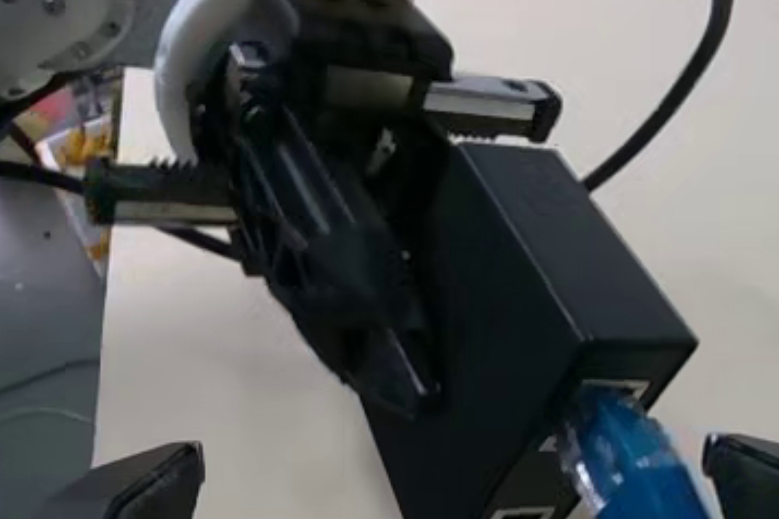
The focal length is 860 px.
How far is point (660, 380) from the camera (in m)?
0.127
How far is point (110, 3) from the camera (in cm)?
21.4
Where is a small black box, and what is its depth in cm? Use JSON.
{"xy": [546, 308], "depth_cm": 12.3}
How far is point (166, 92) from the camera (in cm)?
18.2
